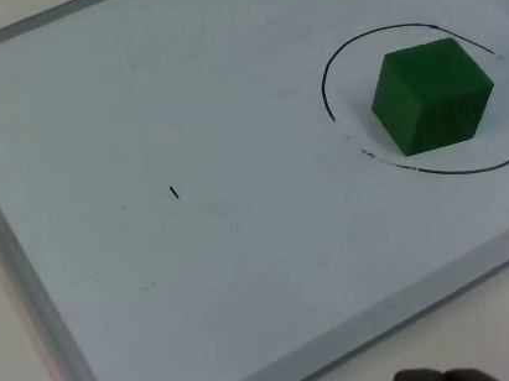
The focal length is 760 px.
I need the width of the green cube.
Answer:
about 7.4 cm
